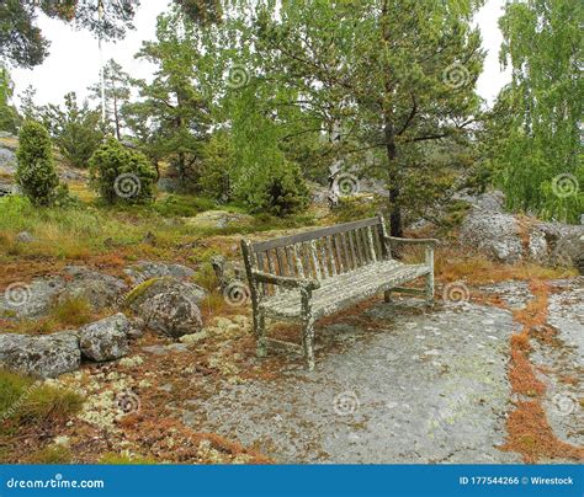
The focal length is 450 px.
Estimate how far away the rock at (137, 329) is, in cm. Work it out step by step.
Opposite edges: (135, 317), (135, 339)
Real span ≈ 27.6 cm
Span in pixels = 339 - 317 = 22 px
Depth = focal length * real span / span in pixels = 450 * 27.6 / 22 = 564.5 cm
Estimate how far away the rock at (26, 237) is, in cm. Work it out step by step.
Opposite edges: (17, 237), (33, 237)
Real span ≈ 31.3 cm
Span in pixels = 33 - 17 = 16 px
Depth = focal length * real span / span in pixels = 450 * 31.3 / 16 = 880.3 cm
